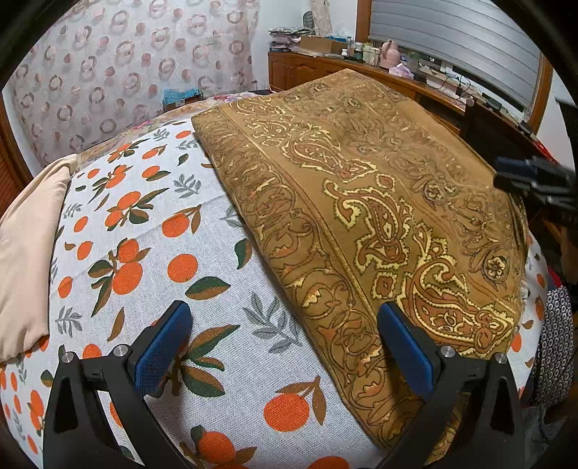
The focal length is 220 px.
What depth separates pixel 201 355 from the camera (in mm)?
101

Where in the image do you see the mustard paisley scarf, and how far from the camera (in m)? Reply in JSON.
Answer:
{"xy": [361, 217], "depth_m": 0.113}

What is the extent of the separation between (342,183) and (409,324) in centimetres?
8.6

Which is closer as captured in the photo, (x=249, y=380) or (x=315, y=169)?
(x=249, y=380)

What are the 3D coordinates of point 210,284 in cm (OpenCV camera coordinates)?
(-4.3, 2.4, 12.5)

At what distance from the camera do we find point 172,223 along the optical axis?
0.151 meters

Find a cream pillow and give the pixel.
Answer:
(25, 253)

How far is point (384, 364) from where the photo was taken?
88 mm

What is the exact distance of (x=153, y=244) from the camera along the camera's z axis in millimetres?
140

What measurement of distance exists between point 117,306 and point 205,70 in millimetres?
1926

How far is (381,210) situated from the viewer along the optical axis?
0.382 feet

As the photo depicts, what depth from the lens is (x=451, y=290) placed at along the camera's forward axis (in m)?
0.100

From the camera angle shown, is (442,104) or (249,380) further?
(442,104)

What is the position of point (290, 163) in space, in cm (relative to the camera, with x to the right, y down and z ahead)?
(0.5, -5.3, 14.1)

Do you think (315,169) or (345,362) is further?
(315,169)

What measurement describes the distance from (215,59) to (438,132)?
1.880 meters

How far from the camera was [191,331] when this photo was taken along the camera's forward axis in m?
0.108

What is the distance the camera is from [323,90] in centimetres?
22.7

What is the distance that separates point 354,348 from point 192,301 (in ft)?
0.297
